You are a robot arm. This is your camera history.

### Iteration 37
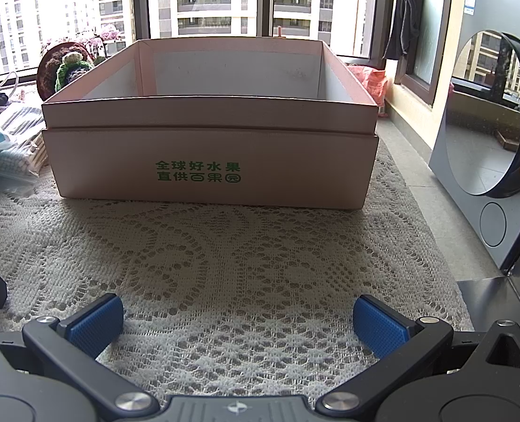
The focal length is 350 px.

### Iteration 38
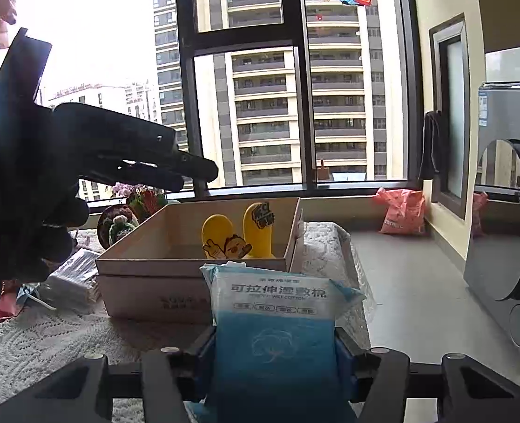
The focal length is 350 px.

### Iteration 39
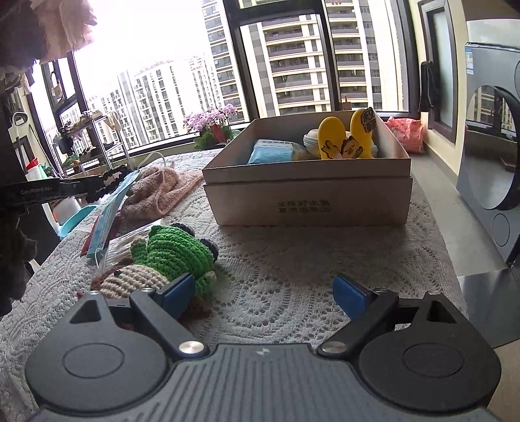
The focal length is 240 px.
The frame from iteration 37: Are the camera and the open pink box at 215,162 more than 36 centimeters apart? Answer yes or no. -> no
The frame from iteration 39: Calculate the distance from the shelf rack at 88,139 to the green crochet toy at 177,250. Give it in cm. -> 298.1 centimeters
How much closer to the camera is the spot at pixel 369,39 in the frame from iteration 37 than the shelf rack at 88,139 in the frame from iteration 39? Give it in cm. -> 38.2 centimeters
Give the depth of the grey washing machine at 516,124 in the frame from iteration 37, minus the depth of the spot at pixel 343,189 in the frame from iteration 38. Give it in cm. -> -133.5 centimeters
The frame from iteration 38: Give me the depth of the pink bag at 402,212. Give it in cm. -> 182.3 centimeters
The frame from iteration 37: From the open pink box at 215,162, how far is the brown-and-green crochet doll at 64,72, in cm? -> 19.1 centimeters
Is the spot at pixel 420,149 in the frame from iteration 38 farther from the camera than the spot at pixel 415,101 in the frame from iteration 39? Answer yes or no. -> yes
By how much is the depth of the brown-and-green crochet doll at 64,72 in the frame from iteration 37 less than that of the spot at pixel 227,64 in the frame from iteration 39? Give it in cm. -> 140.7 centimeters
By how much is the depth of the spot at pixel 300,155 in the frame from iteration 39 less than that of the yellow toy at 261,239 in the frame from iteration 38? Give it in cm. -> 6.1 centimeters
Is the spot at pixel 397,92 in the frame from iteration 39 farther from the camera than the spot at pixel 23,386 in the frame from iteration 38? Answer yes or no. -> yes
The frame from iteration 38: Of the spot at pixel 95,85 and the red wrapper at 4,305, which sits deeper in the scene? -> the spot at pixel 95,85
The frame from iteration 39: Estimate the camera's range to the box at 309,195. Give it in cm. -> 21.2 centimeters
